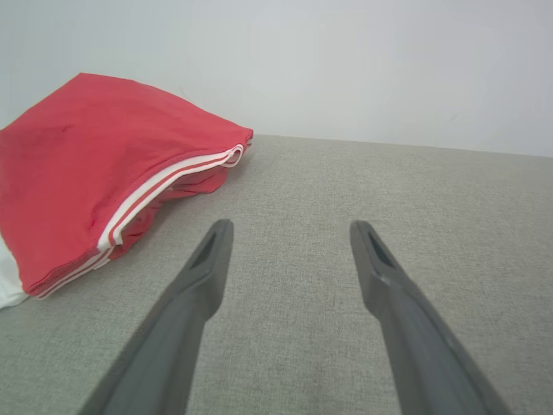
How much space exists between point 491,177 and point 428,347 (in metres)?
0.38

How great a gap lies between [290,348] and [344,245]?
0.10 m

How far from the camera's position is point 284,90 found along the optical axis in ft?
2.07

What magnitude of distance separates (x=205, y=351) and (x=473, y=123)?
2.250 ft

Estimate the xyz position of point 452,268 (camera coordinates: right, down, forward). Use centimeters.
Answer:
(14.4, 4.9, 22.9)

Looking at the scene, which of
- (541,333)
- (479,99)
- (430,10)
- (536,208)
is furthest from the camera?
(479,99)

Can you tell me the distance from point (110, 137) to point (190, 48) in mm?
463

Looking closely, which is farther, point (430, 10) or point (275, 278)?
point (430, 10)

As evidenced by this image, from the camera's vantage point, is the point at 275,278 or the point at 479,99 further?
the point at 479,99

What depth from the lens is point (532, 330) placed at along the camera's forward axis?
0.610 feet

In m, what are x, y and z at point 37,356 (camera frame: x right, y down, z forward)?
(-0.157, 0.098, 0.180)

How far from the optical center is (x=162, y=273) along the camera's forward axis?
23.2 cm

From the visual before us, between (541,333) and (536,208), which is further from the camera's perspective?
(536,208)

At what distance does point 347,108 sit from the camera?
24.78 inches

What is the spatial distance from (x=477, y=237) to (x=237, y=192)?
239 mm

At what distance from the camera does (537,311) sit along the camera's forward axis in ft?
0.65

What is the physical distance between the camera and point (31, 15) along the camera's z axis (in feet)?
2.05

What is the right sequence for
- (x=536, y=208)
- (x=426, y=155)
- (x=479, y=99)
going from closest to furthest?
(x=536, y=208)
(x=426, y=155)
(x=479, y=99)

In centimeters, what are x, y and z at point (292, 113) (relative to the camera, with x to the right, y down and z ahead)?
(3.7, -20.9, 65.2)

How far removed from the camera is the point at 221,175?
341 millimetres

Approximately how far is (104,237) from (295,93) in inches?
20.70

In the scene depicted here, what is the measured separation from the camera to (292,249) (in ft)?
0.82

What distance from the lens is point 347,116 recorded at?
0.64 m
